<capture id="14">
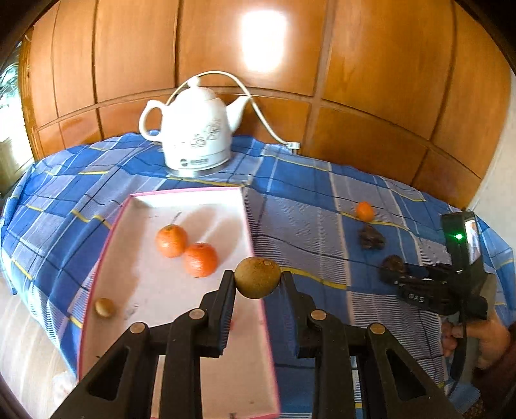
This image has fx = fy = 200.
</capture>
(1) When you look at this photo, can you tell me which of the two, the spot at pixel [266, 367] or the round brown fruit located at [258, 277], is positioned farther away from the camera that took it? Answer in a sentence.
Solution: The spot at pixel [266, 367] is further away.
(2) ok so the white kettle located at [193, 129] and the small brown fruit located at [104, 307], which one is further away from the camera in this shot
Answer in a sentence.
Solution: My answer is the white kettle.
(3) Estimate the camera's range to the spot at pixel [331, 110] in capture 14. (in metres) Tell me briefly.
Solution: Maybe 0.423 m.
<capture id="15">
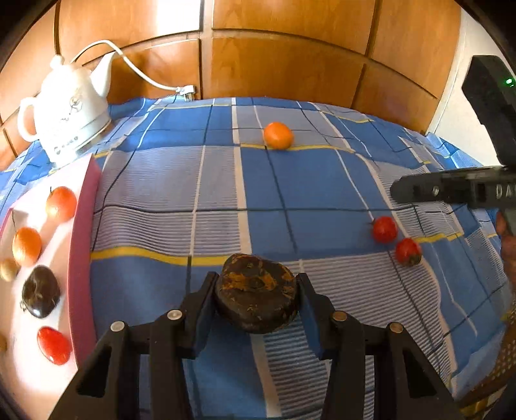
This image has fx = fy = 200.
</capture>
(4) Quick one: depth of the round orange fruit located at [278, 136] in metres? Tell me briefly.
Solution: Roughly 0.221 m.
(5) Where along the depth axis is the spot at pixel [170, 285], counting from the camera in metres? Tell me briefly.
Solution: 0.114 m from the camera.
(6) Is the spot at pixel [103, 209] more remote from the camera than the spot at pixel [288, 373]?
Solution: yep
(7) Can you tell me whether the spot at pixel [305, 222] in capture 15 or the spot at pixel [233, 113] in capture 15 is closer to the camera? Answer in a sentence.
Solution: The closer one is the spot at pixel [305, 222] in capture 15.
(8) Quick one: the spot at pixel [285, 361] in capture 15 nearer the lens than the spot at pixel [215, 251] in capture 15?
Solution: yep
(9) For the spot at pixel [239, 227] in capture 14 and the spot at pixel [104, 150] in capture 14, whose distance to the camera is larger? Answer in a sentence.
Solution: It's the spot at pixel [104, 150] in capture 14.
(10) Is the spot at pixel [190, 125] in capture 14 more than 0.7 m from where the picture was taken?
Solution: nope
